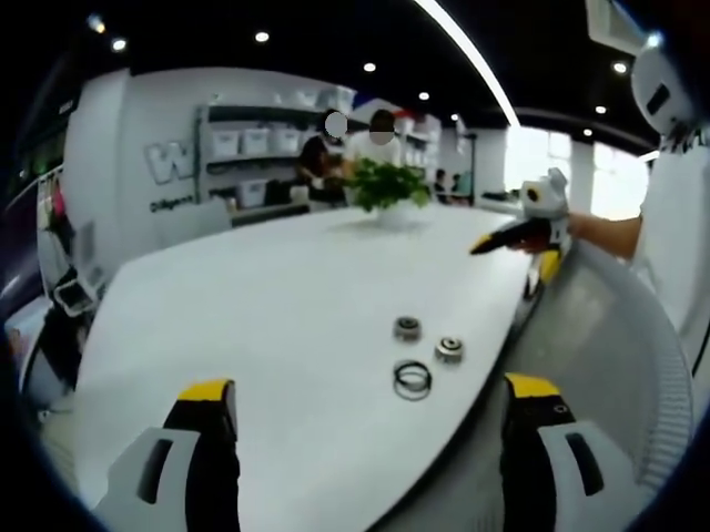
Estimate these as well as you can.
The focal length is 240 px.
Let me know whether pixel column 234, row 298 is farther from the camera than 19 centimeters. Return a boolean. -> true
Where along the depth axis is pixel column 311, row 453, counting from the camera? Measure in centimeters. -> about 17.2 centimeters
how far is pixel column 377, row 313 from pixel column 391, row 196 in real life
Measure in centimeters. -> about 63.9 centimeters
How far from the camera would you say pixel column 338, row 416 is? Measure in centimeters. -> about 21.6 centimeters
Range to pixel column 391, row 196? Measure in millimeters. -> about 911 millimeters
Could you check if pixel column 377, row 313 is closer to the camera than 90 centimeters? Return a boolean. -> true
